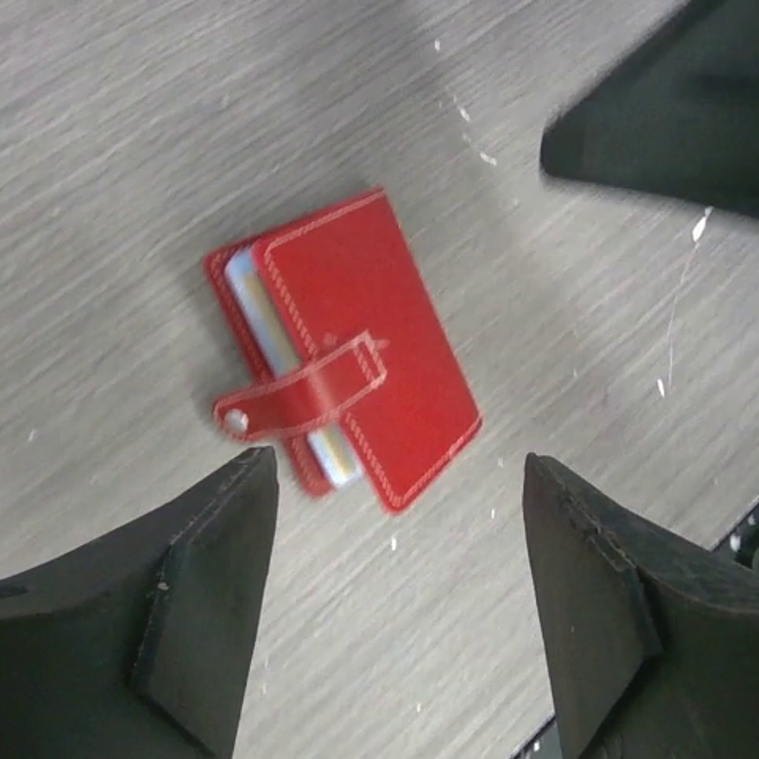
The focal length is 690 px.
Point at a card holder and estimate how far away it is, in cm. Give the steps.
Position in the image: (373, 383)
Endpoints: (269, 233), (387, 509)
Span in pixels = sqrt((387 - 269)^2 + (509 - 233)^2) = 300 px
Actual span: about 10.2 cm
Depth = focal length * actual span / span in pixels = 690 * 10.2 / 300 = 23.5 cm
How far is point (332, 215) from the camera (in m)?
0.24
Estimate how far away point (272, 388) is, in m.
0.23
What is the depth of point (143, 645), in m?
0.07
